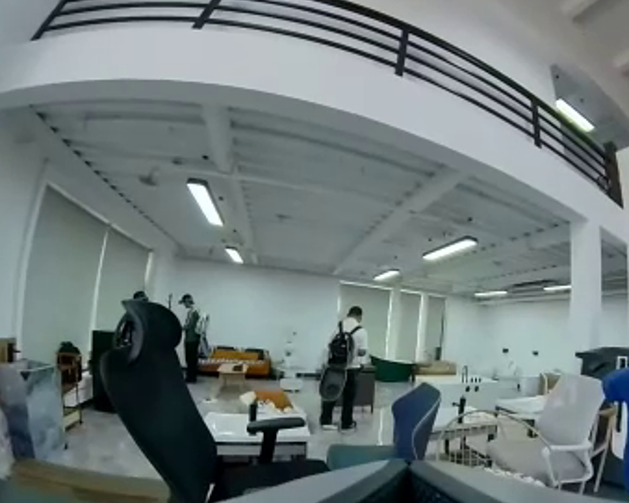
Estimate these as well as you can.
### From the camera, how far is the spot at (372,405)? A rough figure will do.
About 391 centimeters

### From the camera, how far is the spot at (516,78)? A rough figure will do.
About 249 centimeters

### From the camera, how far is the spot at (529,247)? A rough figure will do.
About 315 centimeters

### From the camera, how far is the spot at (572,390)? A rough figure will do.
About 100 centimeters

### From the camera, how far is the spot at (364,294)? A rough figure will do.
About 575 centimeters

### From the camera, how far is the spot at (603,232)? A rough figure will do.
About 205 centimeters

